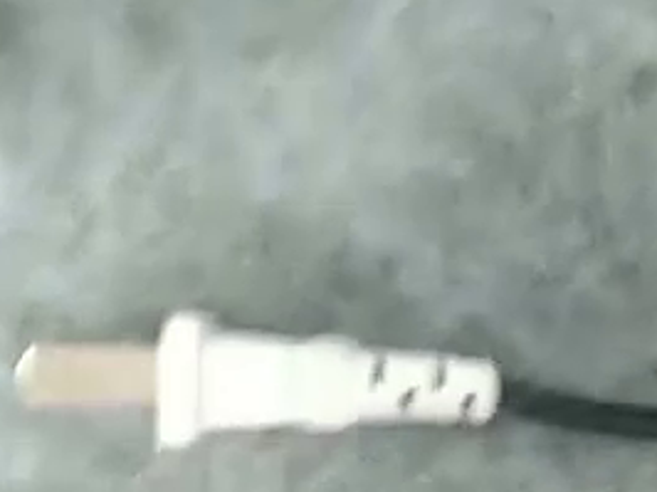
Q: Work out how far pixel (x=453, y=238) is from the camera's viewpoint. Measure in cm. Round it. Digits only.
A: 14
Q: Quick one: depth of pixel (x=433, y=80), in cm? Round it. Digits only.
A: 14
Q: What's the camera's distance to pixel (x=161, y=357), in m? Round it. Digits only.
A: 0.14
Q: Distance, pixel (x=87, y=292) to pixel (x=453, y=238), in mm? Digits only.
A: 46
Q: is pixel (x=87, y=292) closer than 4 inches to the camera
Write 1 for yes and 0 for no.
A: 0
